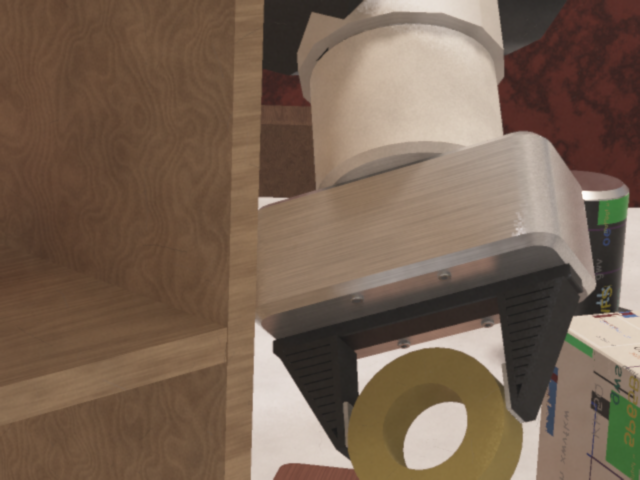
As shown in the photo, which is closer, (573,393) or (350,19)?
(350,19)

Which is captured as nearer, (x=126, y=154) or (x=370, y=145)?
(x=126, y=154)

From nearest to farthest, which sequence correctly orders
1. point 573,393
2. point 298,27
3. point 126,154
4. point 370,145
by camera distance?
point 126,154, point 370,145, point 298,27, point 573,393

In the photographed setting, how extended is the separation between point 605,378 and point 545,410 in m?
0.058

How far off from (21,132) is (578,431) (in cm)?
28.7

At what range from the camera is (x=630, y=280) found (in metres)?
1.360

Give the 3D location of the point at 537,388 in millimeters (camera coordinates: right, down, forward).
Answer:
(76, 52, 617)

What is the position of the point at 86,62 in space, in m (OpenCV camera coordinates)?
(-0.080, -0.061, 0.606)

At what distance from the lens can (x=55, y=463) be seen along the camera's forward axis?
0.660 meters

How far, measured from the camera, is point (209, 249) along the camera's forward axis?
0.576 meters

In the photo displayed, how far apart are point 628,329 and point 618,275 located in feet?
1.189

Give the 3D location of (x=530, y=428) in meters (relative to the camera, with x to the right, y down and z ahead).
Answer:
(0.125, 0.112, 1.053)

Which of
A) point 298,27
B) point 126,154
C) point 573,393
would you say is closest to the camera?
point 126,154

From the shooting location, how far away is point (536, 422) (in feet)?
3.486

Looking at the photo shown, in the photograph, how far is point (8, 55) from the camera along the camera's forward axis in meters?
0.638

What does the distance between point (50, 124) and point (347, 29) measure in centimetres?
12.3

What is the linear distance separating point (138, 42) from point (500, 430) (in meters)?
0.179

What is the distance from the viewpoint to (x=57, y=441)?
0.657m

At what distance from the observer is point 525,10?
732mm

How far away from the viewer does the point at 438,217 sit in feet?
2.070

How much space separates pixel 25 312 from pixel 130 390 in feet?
0.181

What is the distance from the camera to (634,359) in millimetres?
745
